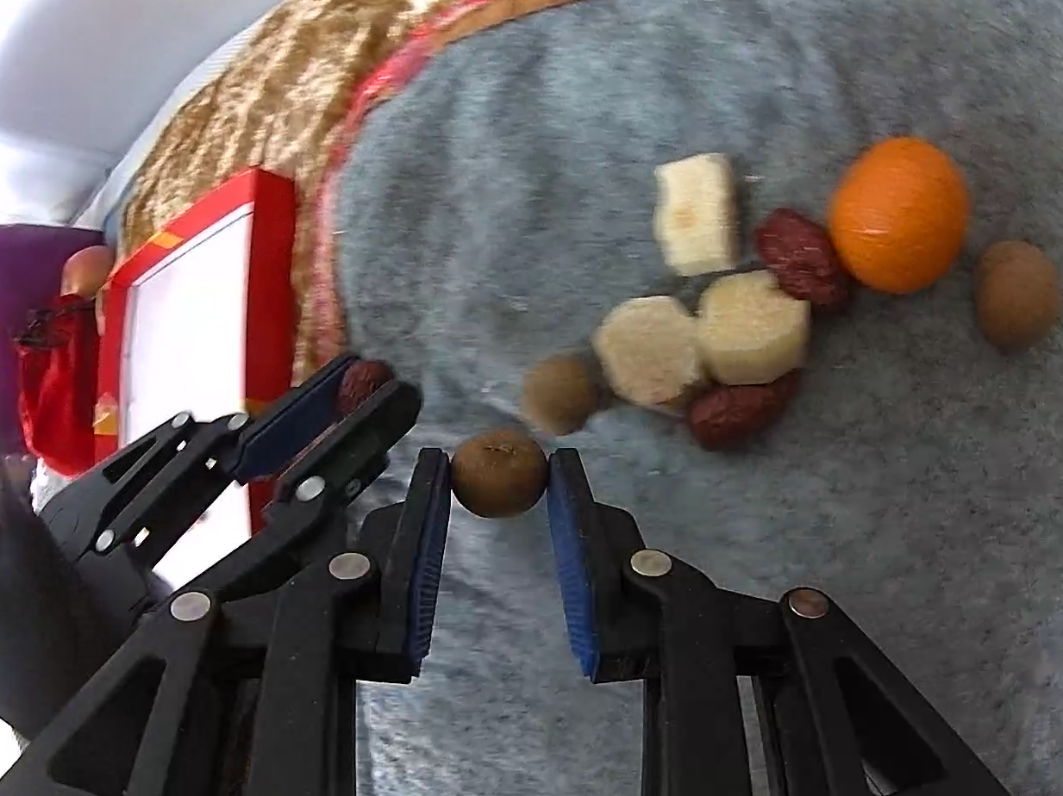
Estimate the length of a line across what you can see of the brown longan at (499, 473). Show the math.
Actual size ~ 2.1 cm
Edge pixels: (499, 429), (499, 518)
Size in pixels = 518 - 429 = 89 px
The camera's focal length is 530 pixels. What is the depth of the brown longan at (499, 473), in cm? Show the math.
Distance from the camera = focal length * actual size / size in pixels = 530 * 2.1 / 89 = 12.5 cm
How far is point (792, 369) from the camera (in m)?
0.11
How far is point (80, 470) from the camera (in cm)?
37.7
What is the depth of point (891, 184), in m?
0.08
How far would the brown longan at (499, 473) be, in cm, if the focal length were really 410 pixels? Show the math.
Distance from the camera = focal length * actual size / size in pixels = 410 * 2.1 / 89 = 9.7 cm
